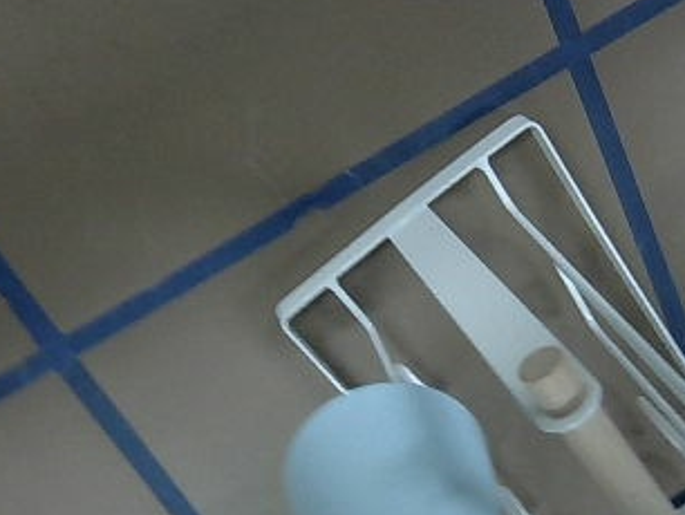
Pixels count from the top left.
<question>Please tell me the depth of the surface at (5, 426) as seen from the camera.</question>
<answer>42.1 centimeters</answer>
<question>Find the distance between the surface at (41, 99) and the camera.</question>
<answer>38.4 centimeters</answer>
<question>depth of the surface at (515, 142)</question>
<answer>42.4 centimeters</answer>
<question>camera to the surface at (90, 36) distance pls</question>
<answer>38.0 centimeters</answer>
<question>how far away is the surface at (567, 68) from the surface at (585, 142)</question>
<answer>3.2 centimeters</answer>
